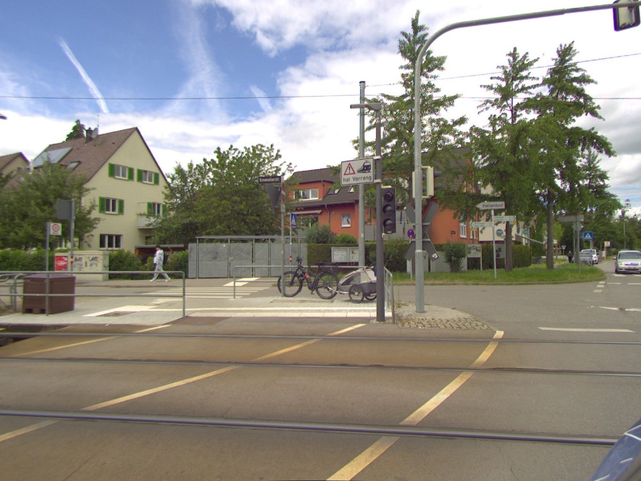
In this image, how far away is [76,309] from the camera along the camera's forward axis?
9.66 metres

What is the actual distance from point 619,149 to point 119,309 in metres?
26.4

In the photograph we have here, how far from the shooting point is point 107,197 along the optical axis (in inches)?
1275

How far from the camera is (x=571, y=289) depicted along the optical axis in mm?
13994

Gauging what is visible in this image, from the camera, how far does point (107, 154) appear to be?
32.4 metres

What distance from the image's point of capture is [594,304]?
979 centimetres

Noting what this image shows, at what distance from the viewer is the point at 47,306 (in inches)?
349

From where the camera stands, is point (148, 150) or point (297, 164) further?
point (148, 150)

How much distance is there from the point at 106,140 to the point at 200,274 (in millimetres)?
20966

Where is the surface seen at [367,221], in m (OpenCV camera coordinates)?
(3.97, -1.53, 33.43)

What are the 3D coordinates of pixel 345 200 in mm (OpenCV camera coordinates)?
(2240, -3468, 35654)

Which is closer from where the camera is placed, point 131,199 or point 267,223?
point 267,223

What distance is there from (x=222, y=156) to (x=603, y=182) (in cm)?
2744

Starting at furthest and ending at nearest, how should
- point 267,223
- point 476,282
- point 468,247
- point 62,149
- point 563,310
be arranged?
point 62,149, point 267,223, point 468,247, point 476,282, point 563,310

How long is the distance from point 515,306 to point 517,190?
36.7ft

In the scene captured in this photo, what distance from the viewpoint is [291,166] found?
2698 centimetres

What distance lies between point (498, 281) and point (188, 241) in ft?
61.6

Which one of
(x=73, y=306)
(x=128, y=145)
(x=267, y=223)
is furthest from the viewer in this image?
(x=128, y=145)

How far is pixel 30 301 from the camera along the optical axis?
909 centimetres

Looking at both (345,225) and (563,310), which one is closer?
(563,310)

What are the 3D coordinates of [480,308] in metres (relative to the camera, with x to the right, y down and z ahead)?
(3.80, 1.54, 9.45)

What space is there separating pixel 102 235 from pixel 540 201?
116ft

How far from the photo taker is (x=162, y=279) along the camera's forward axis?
67.2ft
